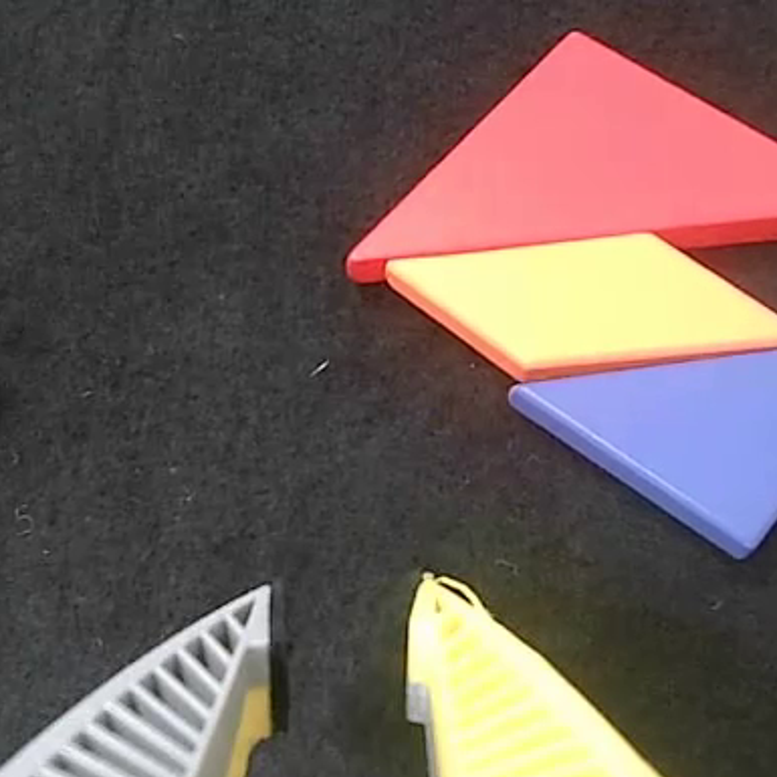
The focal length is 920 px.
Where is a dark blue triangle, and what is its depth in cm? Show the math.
Location: (719, 424)
Opposite edges: (705, 360), (731, 556)
Span in pixels = sqrt((731 - 705)^2 + (556 - 360)^2) = 198 px
True span: about 3.3 cm
Distance from the camera = focal length * true span / span in pixels = 920 * 3.3 / 198 = 15.3 cm
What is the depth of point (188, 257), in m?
0.186
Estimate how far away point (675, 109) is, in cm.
17.6
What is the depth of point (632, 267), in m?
0.165
